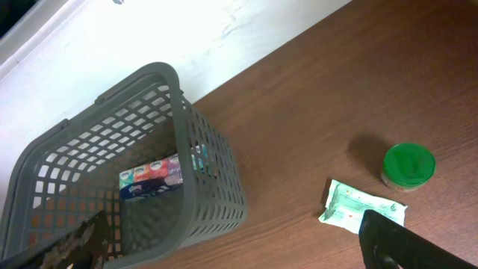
side offset the container at column 408, row 161 (cm; use signs: + is right): 26
